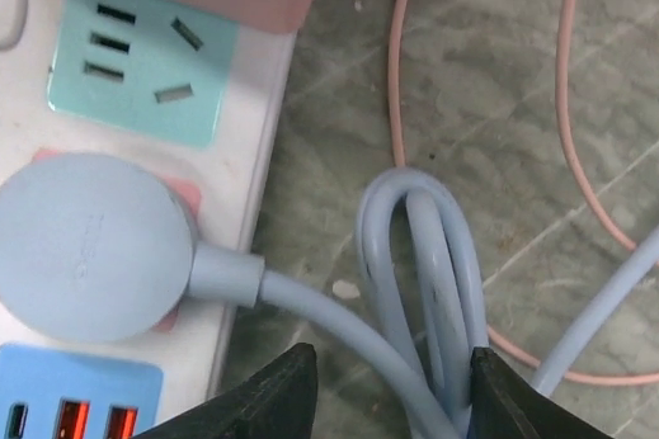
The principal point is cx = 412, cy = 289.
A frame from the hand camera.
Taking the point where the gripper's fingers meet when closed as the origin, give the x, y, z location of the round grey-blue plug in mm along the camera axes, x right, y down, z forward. (-55, -29, -47)
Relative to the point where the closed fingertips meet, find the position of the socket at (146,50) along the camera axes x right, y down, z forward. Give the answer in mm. (-52, -70, -31)
